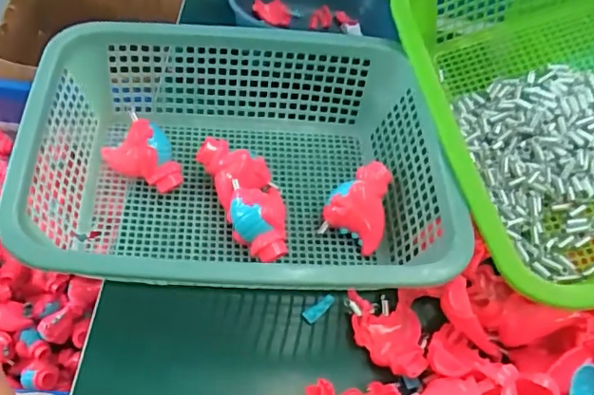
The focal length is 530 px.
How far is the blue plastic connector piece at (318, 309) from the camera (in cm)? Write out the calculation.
Endpoints: (304, 320), (334, 297)
True span ≈ 3.3 cm
Apparent span = √((334 − 304)² + (320 − 297)²) = 38 px
Distance = focal length × true span ÷ apparent span = 530 × 3.3 ÷ 38 = 46.0 cm
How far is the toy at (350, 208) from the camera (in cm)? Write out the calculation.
Endpoints: (376, 160), (365, 256)
True span ≈ 8.8 cm
Apparent span = √((376 − 365)² + (256 − 160)²) = 97 px
Distance = focal length × true span ÷ apparent span = 530 × 8.8 ÷ 97 = 48.1 cm
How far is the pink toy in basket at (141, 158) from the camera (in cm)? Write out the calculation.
Endpoints: (126, 134), (180, 185)
True span ≈ 6.9 cm
Apparent span = √((180 − 126)² + (185 − 134)²) = 74 px
Distance = focal length × true span ÷ apparent span = 530 × 6.9 ÷ 74 = 49.4 cm
